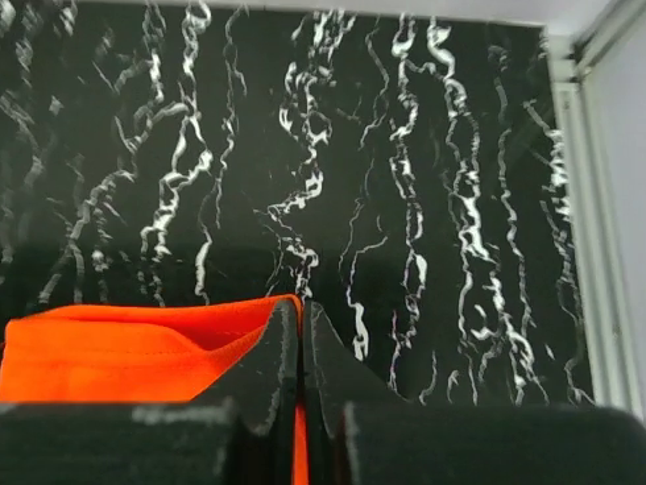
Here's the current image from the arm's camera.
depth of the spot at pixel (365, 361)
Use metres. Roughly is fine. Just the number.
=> 0.44
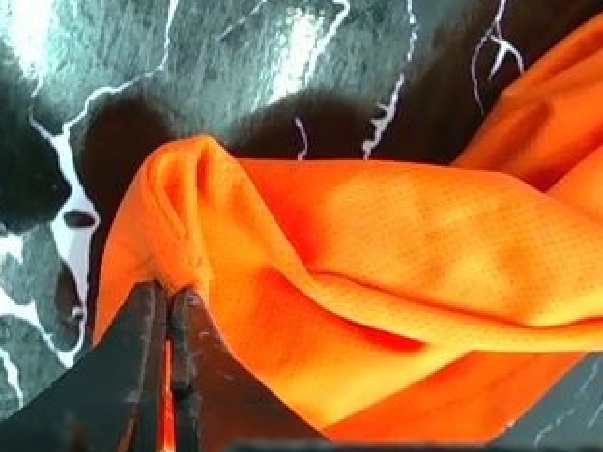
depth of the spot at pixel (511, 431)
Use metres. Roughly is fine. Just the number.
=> 0.28
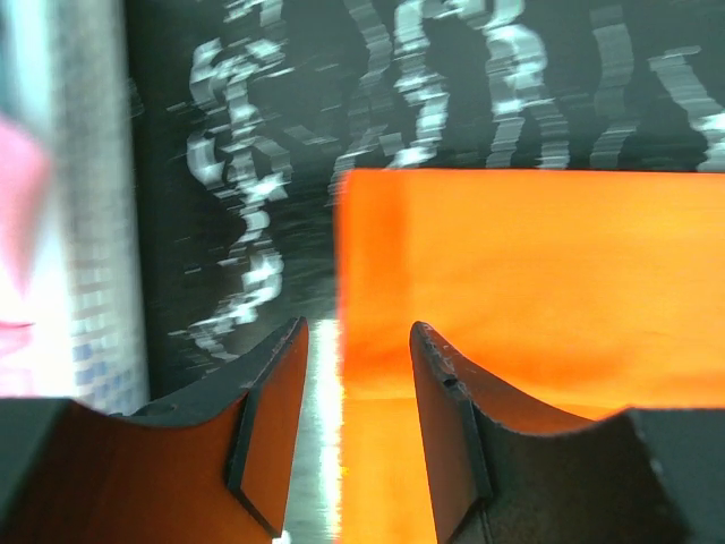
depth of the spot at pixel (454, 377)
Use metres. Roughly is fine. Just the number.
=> 0.10
